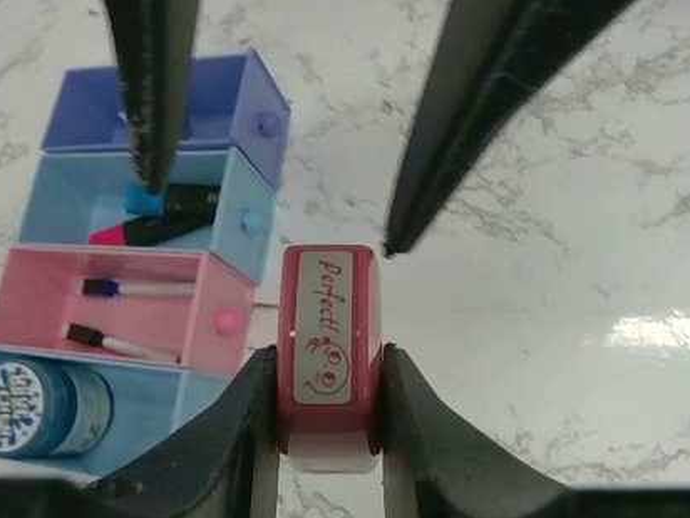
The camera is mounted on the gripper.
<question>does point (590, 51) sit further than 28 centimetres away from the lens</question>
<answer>yes</answer>
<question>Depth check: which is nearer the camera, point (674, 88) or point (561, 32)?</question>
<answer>point (561, 32)</answer>
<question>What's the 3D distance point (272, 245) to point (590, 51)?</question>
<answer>26.9 centimetres</answer>
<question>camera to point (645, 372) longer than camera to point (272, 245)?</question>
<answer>no</answer>
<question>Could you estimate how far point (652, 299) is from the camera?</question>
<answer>40.8 centimetres</answer>
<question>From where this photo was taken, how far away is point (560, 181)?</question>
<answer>44.9 centimetres</answer>
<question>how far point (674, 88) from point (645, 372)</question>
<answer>19.6 centimetres</answer>
